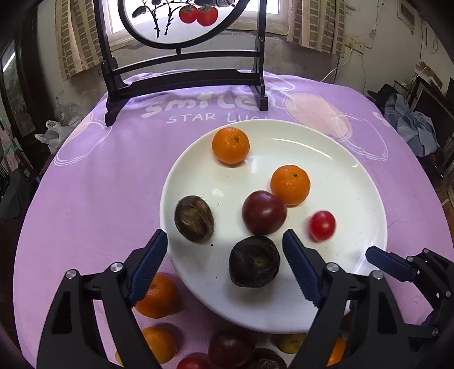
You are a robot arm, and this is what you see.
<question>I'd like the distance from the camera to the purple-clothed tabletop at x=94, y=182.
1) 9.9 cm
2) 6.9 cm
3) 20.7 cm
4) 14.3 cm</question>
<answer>3</answer>
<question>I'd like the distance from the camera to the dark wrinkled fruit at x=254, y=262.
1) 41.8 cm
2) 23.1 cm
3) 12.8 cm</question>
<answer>3</answer>
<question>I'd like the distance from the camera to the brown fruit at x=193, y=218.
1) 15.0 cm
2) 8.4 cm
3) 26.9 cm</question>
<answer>1</answer>
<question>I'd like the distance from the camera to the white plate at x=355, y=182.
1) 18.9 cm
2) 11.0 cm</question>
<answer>1</answer>
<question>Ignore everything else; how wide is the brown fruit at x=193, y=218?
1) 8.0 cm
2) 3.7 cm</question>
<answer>2</answer>
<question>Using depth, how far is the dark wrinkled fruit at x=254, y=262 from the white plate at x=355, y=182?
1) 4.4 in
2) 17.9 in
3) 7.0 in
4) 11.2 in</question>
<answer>3</answer>
